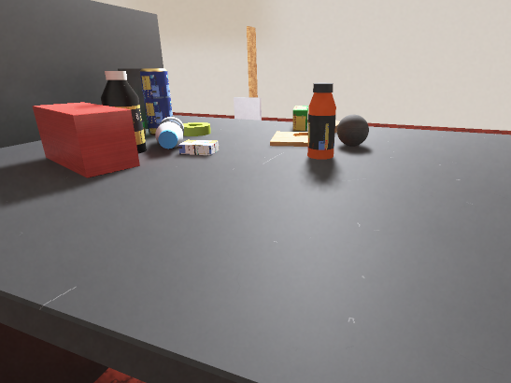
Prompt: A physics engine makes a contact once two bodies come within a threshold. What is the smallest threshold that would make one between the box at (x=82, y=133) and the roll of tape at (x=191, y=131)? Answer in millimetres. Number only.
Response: 172

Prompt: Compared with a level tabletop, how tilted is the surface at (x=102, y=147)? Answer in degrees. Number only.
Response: 90

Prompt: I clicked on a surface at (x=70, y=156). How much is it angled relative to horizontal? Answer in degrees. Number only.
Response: 90

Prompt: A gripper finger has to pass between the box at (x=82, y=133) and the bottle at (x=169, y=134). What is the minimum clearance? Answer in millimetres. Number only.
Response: 57

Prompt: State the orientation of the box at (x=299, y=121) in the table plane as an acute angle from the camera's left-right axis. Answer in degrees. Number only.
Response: 80

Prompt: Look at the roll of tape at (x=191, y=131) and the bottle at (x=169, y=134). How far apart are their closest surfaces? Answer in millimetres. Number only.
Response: 32

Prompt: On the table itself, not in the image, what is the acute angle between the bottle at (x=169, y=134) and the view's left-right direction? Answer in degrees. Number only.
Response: 80

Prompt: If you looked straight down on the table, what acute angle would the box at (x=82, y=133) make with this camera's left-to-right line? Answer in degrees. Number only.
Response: 44

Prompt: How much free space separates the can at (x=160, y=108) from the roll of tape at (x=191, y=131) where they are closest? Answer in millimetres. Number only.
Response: 15

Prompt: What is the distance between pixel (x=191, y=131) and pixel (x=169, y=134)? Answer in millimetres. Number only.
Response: 144

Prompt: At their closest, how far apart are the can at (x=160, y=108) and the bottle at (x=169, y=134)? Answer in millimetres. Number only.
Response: 52

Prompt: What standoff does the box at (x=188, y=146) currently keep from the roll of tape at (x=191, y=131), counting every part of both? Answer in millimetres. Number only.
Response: 118

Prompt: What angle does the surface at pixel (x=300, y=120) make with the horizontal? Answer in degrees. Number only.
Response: 90

